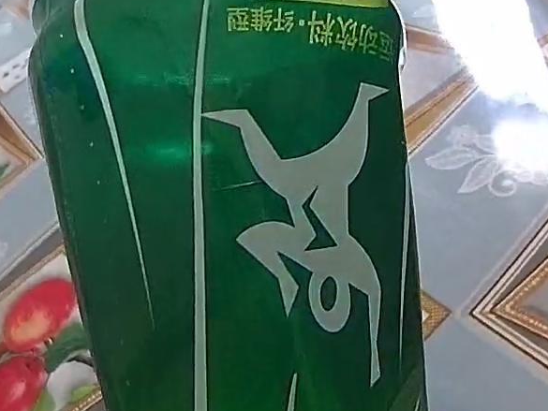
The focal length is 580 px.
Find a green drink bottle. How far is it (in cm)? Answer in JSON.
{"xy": [216, 52], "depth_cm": 7.3}
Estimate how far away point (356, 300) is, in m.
0.080
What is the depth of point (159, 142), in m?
0.075
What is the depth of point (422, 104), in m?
0.271
